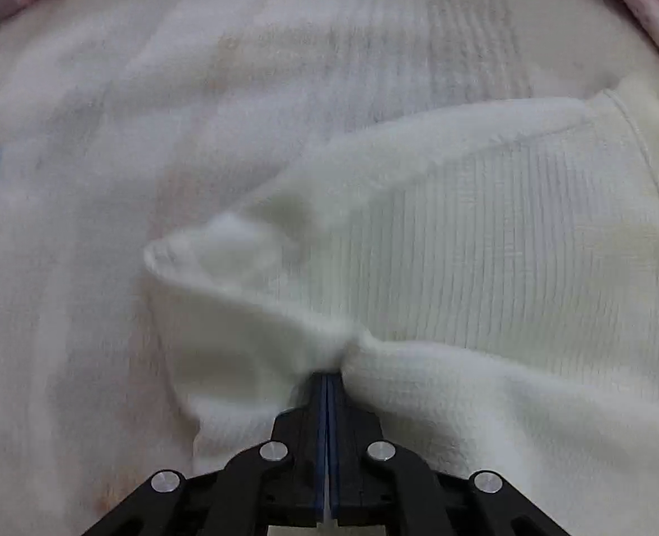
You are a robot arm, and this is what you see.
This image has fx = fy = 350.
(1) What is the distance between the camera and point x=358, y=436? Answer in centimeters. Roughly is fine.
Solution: Approximately 8 cm.
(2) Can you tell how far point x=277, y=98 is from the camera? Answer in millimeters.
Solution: Roughly 121 mm.
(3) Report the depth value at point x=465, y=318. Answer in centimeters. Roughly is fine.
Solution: Roughly 11 cm.
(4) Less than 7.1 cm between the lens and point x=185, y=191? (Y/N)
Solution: N
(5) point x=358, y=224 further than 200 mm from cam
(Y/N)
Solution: N
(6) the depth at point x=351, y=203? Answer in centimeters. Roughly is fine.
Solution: 11 cm or so.
